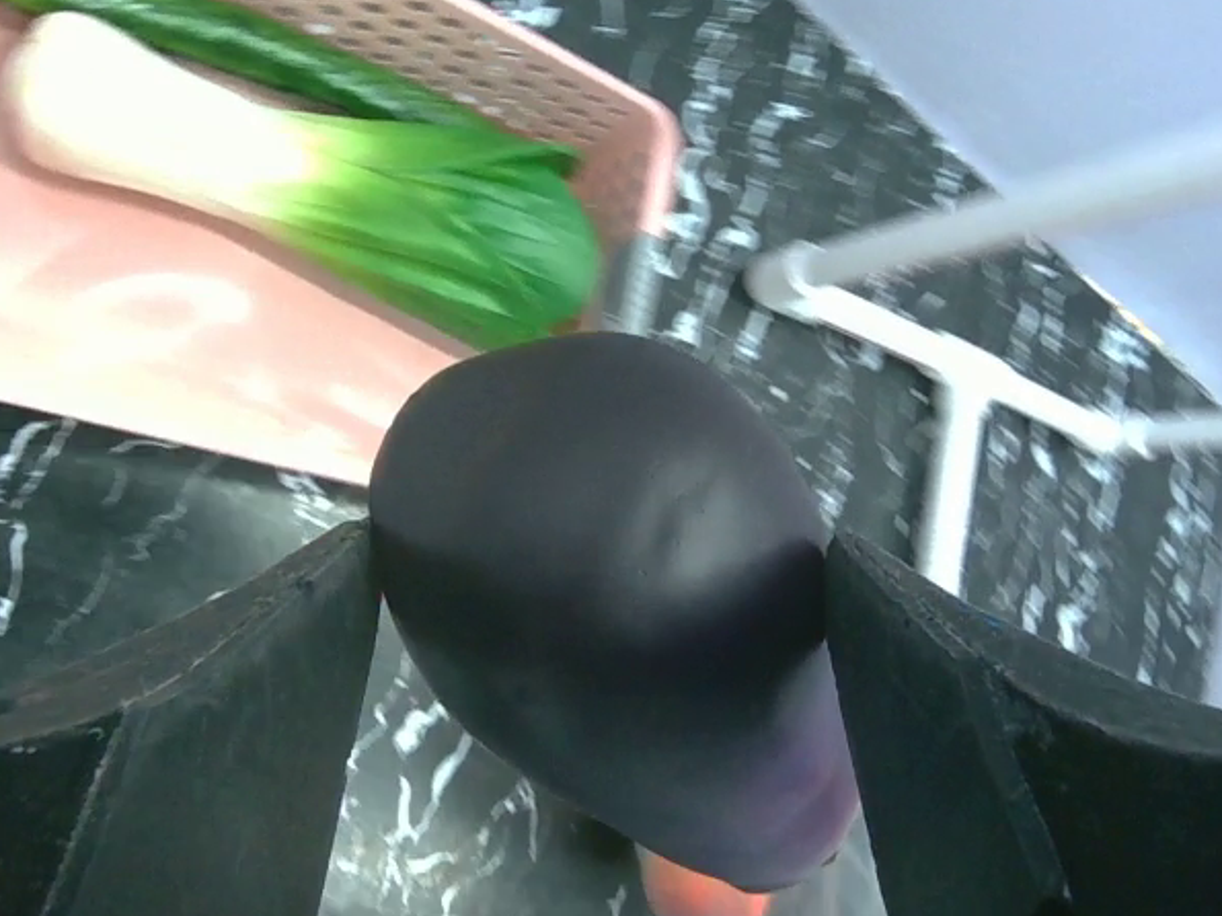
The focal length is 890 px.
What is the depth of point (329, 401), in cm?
41.6
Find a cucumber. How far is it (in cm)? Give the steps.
Pixel: (185, 23)
Edge pixels: (234, 74), (253, 11)
Apparent span = sqrt((253 - 234)**2 + (74 - 11)**2) = 66 px
Actual span ~ 2.8 cm
Depth = focal length * actual span / apparent span = 890 * 2.8 / 66 = 37.8 cm
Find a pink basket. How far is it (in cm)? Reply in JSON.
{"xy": [5, 284], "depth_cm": 34.9}
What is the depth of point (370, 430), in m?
0.424
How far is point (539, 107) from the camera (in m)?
0.435
